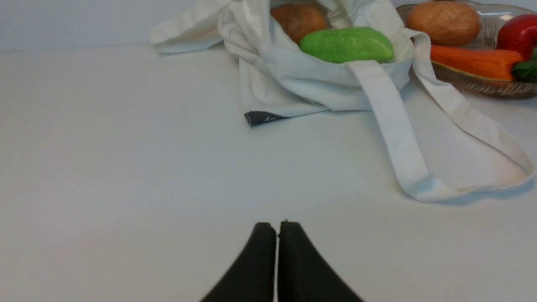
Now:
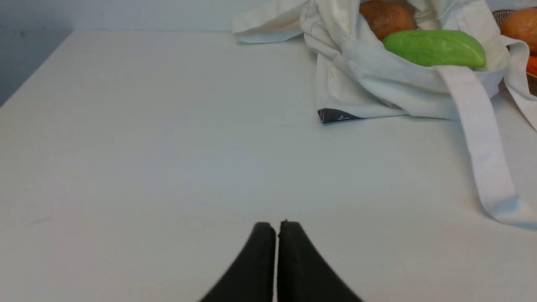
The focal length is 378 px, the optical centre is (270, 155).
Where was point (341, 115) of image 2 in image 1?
[267, 116]
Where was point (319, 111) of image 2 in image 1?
[246, 115]
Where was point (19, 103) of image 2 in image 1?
out of view
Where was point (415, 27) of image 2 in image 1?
[329, 27]
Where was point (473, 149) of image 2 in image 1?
[387, 137]
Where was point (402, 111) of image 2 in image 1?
[324, 107]
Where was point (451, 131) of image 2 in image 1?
[370, 122]
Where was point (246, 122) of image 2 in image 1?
[172, 134]
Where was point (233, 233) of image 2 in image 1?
[166, 249]
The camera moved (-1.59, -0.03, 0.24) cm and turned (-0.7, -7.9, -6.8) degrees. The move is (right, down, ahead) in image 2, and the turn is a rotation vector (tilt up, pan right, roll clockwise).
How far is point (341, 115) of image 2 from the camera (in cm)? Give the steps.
In image 1: (267, 116)
Lens distortion: small
Without the rotation = (267, 116) rotated by (0.7, 7.9, 6.8) degrees = (324, 114)
Shift in x = 324 − 341 = -17 px
Pixels from centre = 324 − 270 = 54 px
Depth = (focal length × move right − pixels from centre × move ahead) / shift = (378 × (-1.59) − 54 × 0.24) / (-17) = (-601.02 − 12.96) / (-17) = -613.98 / (-17) = 36.1 cm
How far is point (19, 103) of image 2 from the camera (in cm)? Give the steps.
In image 1: out of view, so can't triangulate
Depth ≈ 39.3 cm
